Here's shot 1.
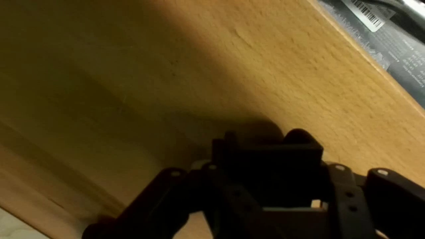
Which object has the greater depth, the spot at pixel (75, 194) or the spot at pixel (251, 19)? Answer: The spot at pixel (75, 194).
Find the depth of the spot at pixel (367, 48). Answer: Depth: 24.4 cm.
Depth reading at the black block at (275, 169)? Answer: About 12.6 cm.
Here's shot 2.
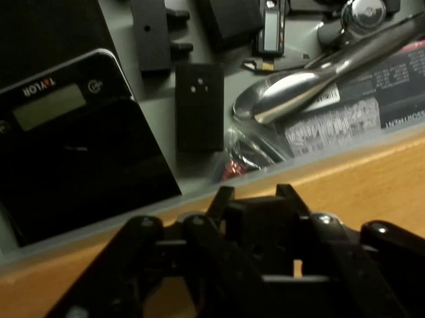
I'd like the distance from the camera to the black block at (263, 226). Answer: About 13.3 cm.
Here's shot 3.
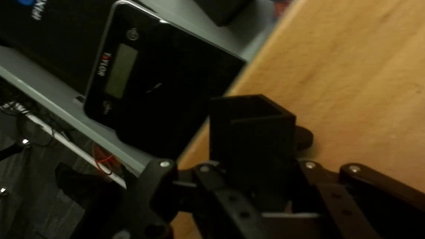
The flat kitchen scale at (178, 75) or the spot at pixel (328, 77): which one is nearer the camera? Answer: Pretty sure it's the spot at pixel (328, 77).
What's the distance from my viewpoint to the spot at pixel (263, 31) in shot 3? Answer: Around 28.3 cm.
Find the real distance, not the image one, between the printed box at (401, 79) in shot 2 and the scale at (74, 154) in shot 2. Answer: The distance is about 33.8 cm.
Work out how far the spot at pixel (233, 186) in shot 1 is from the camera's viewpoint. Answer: Approximately 10.1 cm.
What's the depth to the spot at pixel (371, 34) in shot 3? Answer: About 14.0 cm.
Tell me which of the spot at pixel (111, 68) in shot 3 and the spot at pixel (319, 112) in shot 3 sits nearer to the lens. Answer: Should be the spot at pixel (319, 112) in shot 3.
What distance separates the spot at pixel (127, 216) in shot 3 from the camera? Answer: It's roughly 9.2 cm from the lens.
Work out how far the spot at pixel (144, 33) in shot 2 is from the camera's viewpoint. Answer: Close to 30.2 cm.
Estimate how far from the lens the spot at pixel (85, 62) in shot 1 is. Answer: Close to 16.6 cm.
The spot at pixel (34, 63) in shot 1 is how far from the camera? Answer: About 17.2 cm.
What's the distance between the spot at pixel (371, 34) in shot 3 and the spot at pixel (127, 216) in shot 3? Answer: That's roughly 14.3 cm.
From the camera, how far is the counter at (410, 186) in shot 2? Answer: 22.4 cm from the camera.
